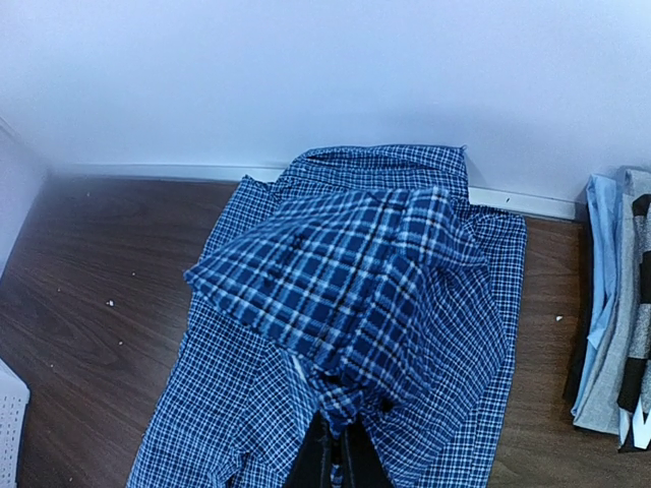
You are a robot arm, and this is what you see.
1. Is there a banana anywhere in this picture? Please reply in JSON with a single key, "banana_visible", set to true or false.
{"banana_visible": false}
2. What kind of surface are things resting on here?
They are resting on a dark brown wood-look surface beside a pale wall.
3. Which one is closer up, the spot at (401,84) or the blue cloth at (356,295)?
The blue cloth at (356,295).
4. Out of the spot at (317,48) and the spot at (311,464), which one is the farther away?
The spot at (317,48).
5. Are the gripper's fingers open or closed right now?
The gripper looks closed, with its dark fingers pinched together on some fabric.
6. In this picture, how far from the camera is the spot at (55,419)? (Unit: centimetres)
30.1 cm.
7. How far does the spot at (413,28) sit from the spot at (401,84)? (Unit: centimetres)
5.4 cm.
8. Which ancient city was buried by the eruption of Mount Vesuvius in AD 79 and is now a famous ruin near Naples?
Pompeii
